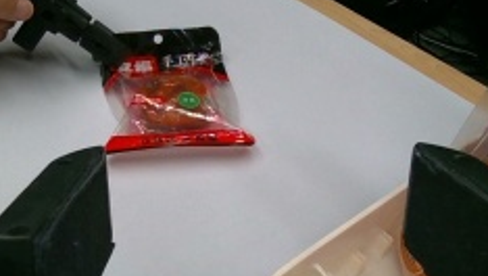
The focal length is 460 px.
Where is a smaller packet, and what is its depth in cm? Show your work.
Position in the image: (169, 95)
Edge pixels: (104, 92), (229, 86)
Size in the image = √((229 − 104)² + (92 − 86)²) = 125 px
True size ≈ 10.4 cm
Depth = focal length × true size / size in the image = 460 × 10.4 / 125 = 38.3 cm
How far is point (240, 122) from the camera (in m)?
0.37
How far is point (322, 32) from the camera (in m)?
0.49
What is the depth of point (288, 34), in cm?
48.1
